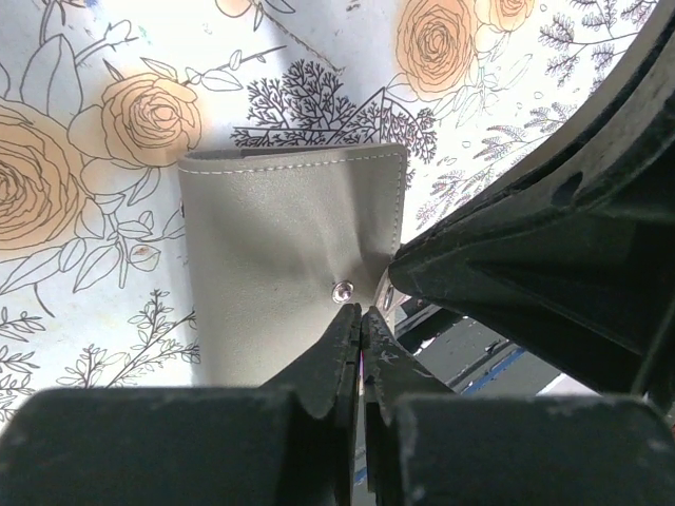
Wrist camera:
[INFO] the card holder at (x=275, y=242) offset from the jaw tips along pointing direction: 14 mm
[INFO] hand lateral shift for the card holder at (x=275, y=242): 26 mm to the left
